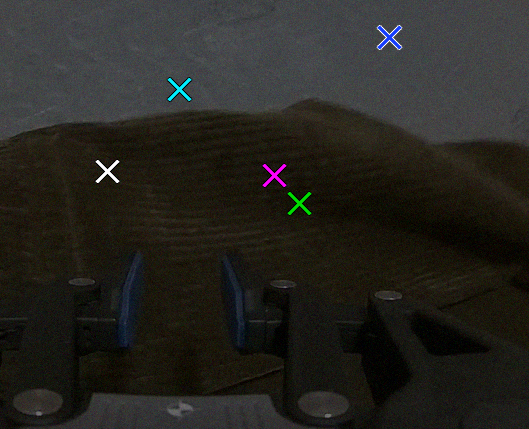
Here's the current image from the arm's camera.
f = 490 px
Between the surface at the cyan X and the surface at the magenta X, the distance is 137 millimetres.
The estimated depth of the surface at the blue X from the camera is 555 millimetres.
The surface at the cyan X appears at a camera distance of 380 millimetres.
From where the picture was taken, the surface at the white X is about 262 millimetres away.
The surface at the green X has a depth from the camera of 301 millimetres.
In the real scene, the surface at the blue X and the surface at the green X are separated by 353 millimetres, point to point.
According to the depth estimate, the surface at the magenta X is 295 millimetres from the camera.
